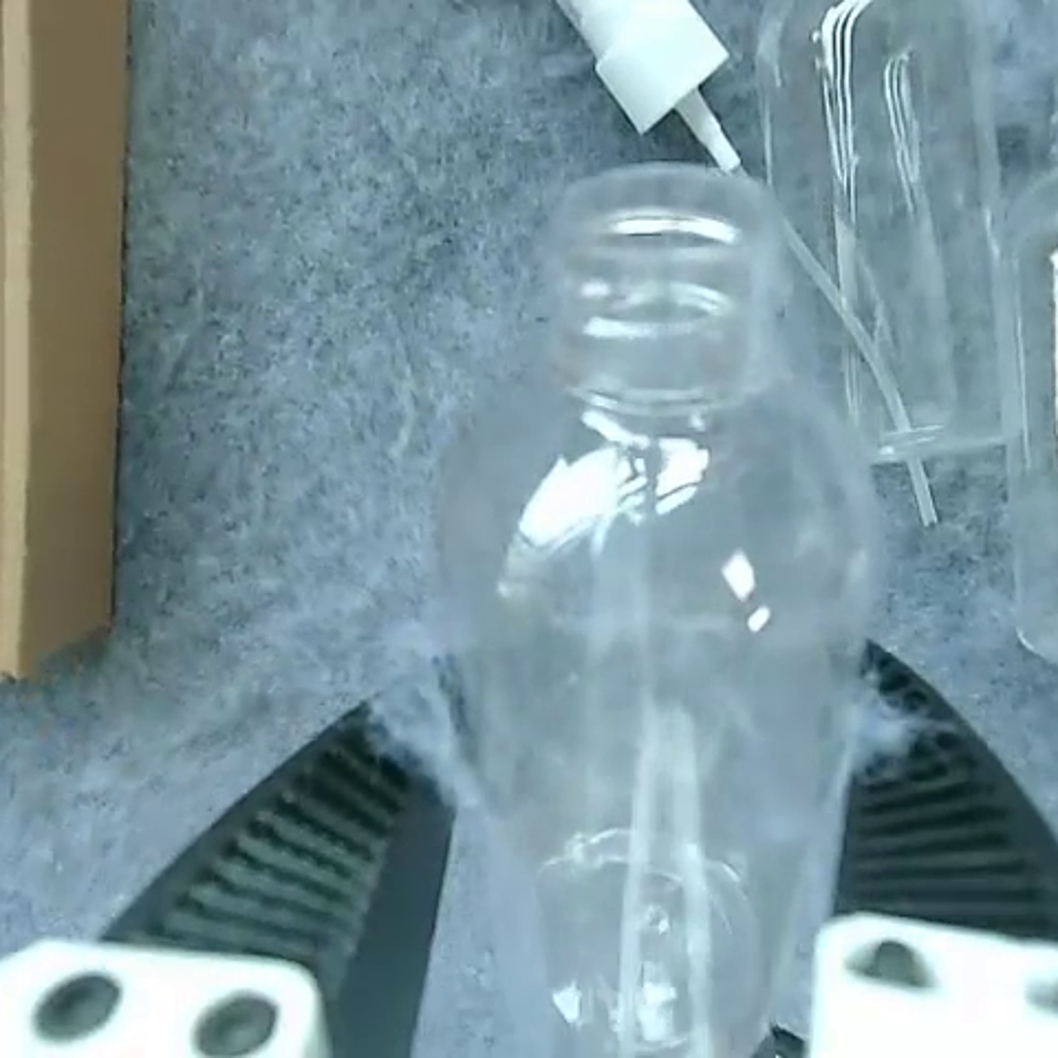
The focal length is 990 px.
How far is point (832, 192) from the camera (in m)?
0.215
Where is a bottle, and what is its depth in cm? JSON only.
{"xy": [873, 87], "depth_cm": 21.0}
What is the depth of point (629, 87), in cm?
20.2
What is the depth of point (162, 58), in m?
0.225
